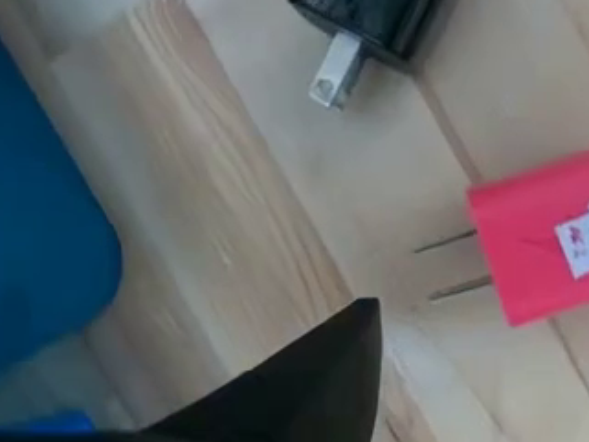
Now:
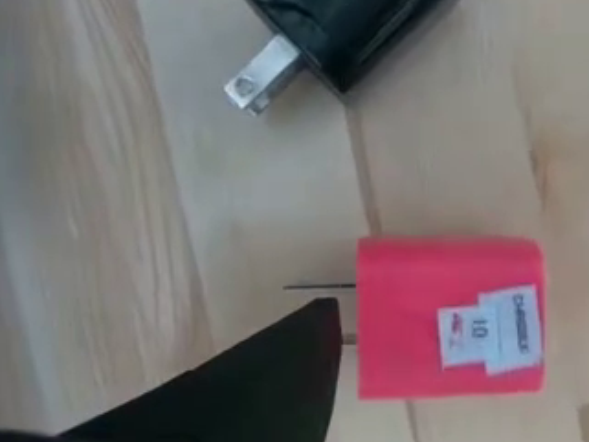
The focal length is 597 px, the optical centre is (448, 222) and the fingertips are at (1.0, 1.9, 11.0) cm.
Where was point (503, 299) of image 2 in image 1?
out of view
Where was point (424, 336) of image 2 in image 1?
[549, 255]
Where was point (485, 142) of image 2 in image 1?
[550, 66]
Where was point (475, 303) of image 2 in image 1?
[587, 212]
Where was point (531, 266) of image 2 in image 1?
out of view
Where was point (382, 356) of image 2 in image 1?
[518, 284]
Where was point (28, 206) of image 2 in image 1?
[186, 251]
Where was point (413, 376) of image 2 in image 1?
[550, 294]
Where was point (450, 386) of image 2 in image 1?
[587, 293]
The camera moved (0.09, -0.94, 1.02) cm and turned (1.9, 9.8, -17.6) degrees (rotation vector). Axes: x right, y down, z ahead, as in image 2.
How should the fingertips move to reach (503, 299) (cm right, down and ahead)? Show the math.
Match in image 1: out of view, so can't triangulate
Estimated depth ~ 12.0 cm
Right of the camera = (x - centre x) * depth / focal length = (503 - 448) * 12.0 / 597 = 1.1 cm
Down from the camera = (y - centre y) * depth / focal length = (299 - 222) * 12.0 / 597 = 1.5 cm
Offset = (right, down, depth) - fingertips = (1.1, 1.5, 12.0) - (1.0, 1.9, 11.0) = (0.1, -0.4, 1.0) cm
Is that point where the fingertips would close? maybe
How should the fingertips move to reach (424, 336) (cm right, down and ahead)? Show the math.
Match in image 1: (549, 255)
Lens distortion: small
With the camera's turn undone = (549, 255) rotated by (-1.9, -9.8, 17.6) degrees = (430, 287)
Disparity in y = 287 - 336 = -49 px
Pixels from centre = 287 - 222 = 65 px
Depth = (focal length * move down - pixels from centre * move ahead) / disparity = (597 * (-0.94) - 65 * 1.02) / (-49) = (-561.18 - 66.3) / (-49) = -627.48 / (-49) = 12.8 cm
Right of the camera = (x - centre x) * depth / focal length = (424 - 448) * 12.8 / 597 = -0.5 cm
Down from the camera = (y - centre y) * depth / focal length = (336 - 222) * 12.8 / 597 = 2.4 cm
Offset = (right, down, depth) - fingertips = (-0.5, 2.4, 12.8) - (1.0, 1.9, 11.0) = (-1.5, 0.5, 1.8) cm
Is that point where the fingertips would close? no
